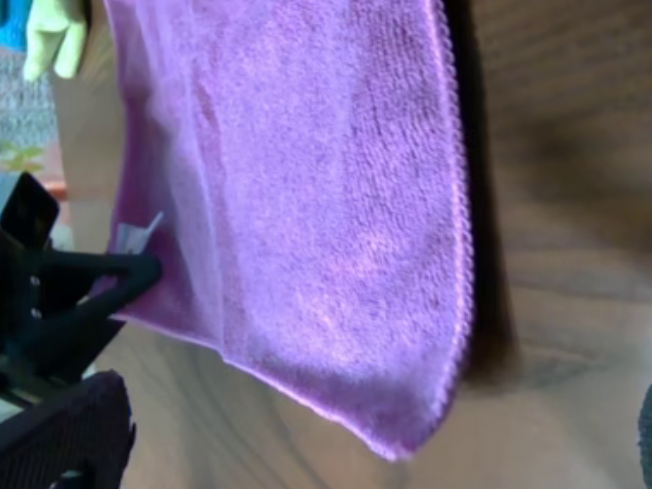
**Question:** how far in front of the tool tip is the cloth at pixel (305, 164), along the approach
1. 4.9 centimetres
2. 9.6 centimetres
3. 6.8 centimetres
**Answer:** 2

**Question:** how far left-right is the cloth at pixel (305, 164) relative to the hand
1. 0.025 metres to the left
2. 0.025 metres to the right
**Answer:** 1

